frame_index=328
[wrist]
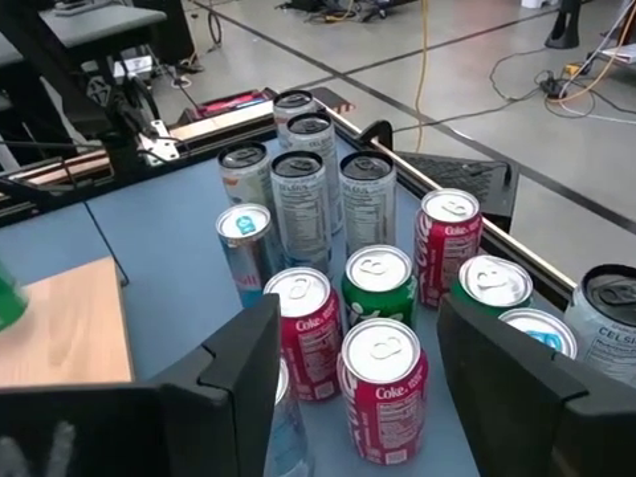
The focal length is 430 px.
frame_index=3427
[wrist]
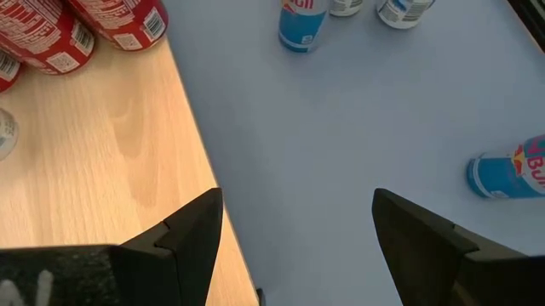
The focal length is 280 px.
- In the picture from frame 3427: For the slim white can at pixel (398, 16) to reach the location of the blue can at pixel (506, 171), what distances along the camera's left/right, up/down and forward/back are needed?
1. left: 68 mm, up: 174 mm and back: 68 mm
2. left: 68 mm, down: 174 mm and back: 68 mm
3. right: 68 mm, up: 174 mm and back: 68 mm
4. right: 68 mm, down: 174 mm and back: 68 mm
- 4
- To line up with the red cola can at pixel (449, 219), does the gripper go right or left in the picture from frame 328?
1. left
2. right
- 2
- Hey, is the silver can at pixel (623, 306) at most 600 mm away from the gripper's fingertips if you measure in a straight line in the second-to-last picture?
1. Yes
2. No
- 1
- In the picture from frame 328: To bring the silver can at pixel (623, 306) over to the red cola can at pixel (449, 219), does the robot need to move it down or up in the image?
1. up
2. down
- 1
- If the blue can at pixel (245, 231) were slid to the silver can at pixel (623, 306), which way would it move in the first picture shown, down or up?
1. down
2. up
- 1
